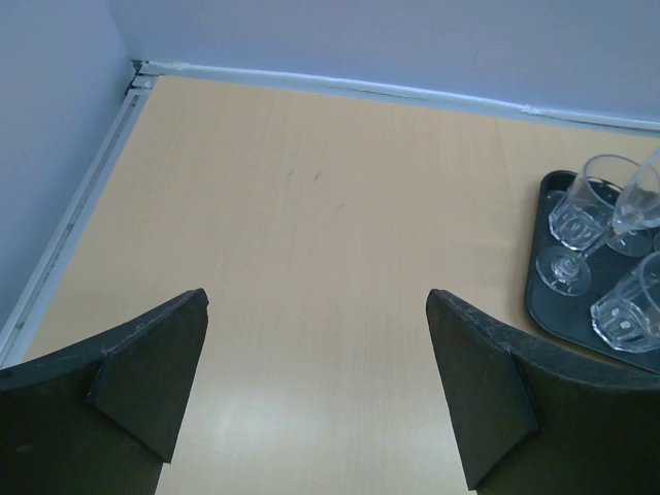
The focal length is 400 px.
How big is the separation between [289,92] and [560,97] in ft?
1.343

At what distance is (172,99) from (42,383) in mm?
580

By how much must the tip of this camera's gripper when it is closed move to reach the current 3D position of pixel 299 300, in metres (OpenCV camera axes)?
(-0.029, 0.034, 0.277)

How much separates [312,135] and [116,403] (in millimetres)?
499

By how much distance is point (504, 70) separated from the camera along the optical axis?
57.9 centimetres

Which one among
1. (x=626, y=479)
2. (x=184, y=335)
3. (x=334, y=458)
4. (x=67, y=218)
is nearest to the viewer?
(x=626, y=479)

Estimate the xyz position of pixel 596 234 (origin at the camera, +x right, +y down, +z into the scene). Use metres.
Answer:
(0.298, -0.021, 0.452)

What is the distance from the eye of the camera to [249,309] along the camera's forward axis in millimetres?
418

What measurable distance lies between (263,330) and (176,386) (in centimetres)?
28.9

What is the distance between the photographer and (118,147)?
530mm

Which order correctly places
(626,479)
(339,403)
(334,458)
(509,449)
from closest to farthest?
(626,479) → (509,449) → (334,458) → (339,403)

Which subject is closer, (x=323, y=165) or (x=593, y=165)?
(x=593, y=165)

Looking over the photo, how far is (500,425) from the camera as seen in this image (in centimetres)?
8.9

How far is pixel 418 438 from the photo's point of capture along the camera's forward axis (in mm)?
367

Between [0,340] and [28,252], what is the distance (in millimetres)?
97

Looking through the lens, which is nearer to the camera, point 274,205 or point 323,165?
point 274,205

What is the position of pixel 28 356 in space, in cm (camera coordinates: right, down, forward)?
(-29.2, 9.9, 38.3)

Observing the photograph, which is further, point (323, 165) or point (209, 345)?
point (323, 165)

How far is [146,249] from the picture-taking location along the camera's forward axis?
444 mm

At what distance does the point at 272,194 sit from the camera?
494mm

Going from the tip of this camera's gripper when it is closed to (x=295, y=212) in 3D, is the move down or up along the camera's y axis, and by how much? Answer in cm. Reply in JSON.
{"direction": "up", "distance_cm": 6.4}

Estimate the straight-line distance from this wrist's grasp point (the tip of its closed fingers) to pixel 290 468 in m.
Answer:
0.263

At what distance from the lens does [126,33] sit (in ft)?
1.919

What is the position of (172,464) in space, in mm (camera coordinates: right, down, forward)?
(-137, 181, 343)

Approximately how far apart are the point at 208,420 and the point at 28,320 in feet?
0.736

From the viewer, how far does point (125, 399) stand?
92 millimetres

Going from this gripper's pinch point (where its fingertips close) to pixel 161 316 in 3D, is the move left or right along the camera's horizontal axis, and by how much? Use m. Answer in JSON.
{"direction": "left", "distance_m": 0.043}
